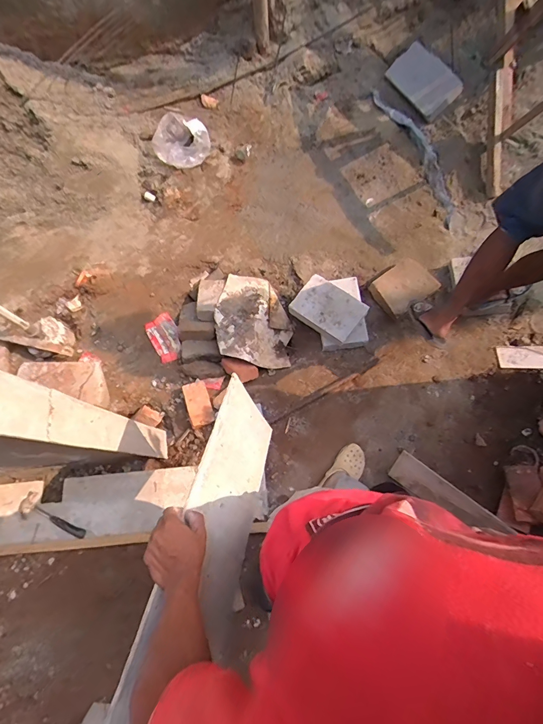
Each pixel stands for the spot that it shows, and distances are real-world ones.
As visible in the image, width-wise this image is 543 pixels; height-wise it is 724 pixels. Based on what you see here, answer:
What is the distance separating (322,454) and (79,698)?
1.074 m

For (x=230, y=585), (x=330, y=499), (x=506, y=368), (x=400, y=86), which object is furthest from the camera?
(x=400, y=86)

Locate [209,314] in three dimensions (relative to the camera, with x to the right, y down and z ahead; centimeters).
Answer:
(-27.2, -21.0, 159.8)

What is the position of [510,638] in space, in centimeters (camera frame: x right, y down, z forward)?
(10.9, 12.6, 16.5)

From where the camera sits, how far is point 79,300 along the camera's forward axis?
1.641 meters

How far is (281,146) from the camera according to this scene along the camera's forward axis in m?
1.913

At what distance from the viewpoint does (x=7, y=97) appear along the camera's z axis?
165.7 cm

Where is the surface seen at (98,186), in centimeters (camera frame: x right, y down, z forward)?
(-83.5, -84.5, 174.4)

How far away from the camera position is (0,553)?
4.092 feet

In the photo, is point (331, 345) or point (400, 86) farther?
point (400, 86)

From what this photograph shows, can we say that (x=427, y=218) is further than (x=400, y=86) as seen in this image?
No

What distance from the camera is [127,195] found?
5.780 ft

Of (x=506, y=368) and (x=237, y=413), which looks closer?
(x=237, y=413)

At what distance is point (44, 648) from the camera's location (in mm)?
1151

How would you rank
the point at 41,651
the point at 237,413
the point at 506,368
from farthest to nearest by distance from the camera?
the point at 506,368 → the point at 41,651 → the point at 237,413

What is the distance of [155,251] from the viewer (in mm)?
1747

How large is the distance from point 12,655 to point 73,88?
2.330m

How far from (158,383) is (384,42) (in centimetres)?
199.1

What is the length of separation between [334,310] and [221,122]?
1.225m

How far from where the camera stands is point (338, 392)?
1487mm

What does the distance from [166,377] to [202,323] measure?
29.0cm

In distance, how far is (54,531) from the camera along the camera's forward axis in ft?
4.131

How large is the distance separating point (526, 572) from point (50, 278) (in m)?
1.917
